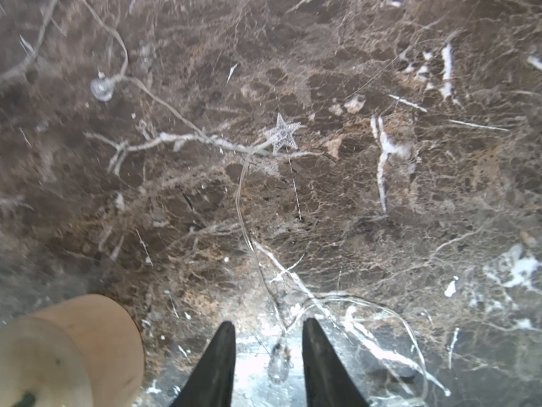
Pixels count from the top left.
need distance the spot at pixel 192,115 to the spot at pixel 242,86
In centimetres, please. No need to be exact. Approx. 5 cm
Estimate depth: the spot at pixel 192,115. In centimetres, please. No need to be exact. Approx. 21 cm
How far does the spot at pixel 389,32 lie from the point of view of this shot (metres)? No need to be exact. Approx. 0.18 m
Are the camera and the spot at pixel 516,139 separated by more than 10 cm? Yes
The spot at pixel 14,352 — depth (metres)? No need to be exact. Approx. 0.16 m
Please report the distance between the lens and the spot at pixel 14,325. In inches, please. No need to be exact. Approx. 6 in
